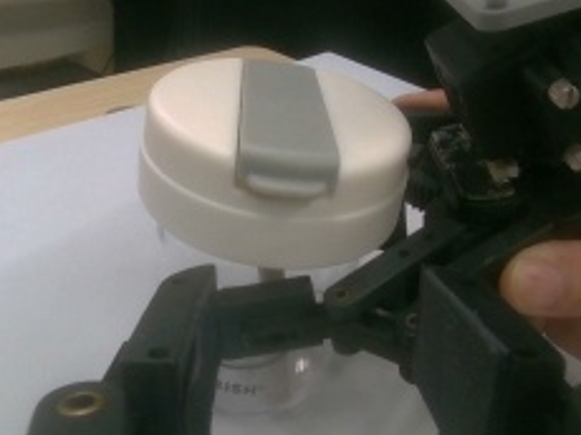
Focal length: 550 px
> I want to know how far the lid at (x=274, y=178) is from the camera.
134 mm
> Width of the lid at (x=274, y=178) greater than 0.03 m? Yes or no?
Yes
